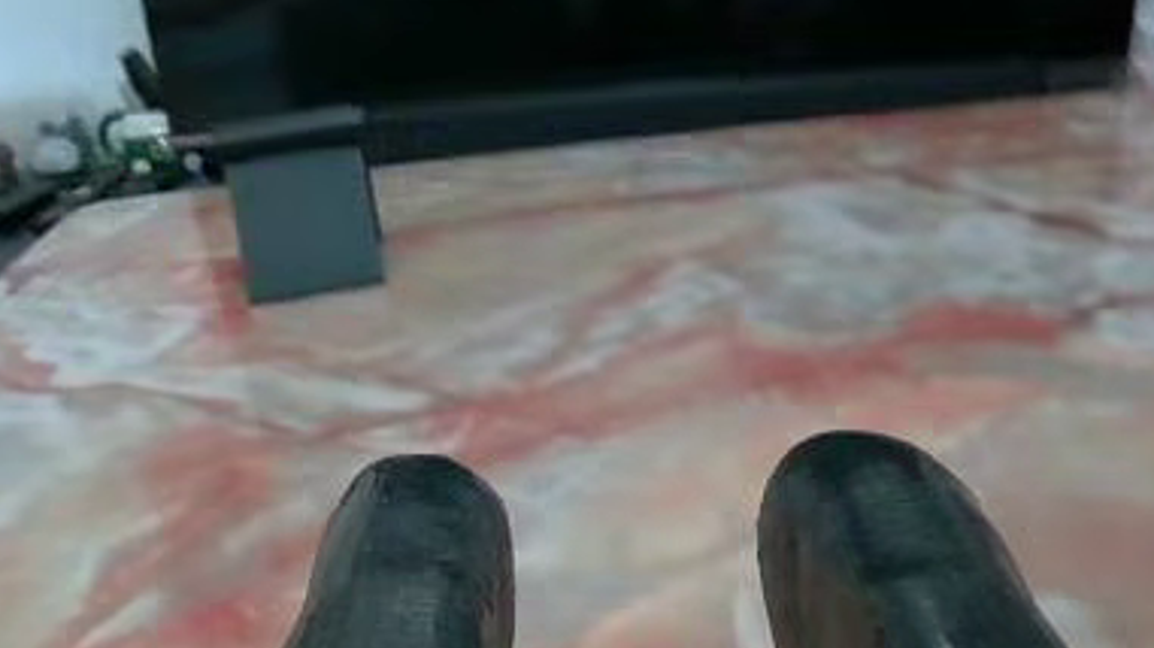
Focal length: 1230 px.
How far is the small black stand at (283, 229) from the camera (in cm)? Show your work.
Real size ~ 8.7 cm
Endpoints: (266, 118), (294, 297)
Size in the image = sqrt((294 - 266)**2 + (297 - 118)**2) = 181 px
Distance = focal length * real size / size in the image = 1230 * 8.7 / 181 = 59.1 cm
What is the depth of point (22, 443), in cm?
46.5
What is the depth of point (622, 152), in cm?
77.1
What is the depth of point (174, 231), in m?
0.716
